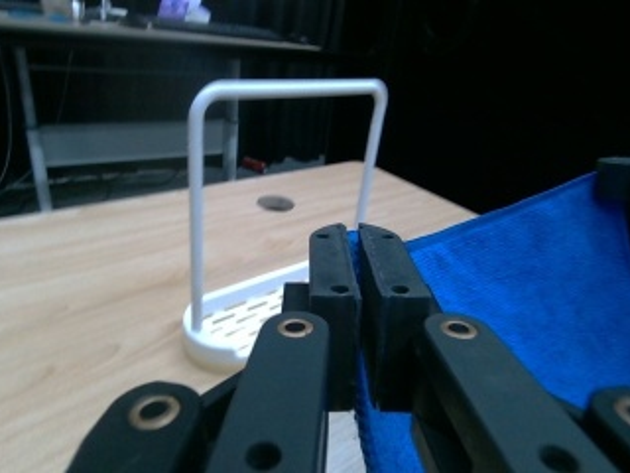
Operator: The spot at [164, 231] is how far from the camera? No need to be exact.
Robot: 46 centimeters.
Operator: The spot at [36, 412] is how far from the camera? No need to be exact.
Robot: 25 centimeters.
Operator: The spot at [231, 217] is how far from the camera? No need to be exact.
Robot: 51 centimeters.
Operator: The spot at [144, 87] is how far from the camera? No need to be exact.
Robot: 188 centimeters.
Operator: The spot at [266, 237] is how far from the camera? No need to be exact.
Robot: 48 centimeters.
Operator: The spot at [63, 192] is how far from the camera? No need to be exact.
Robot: 185 centimeters.
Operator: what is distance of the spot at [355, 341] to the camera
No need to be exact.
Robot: 8 centimeters.
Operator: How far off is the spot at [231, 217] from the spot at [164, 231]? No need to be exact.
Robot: 8 centimeters.
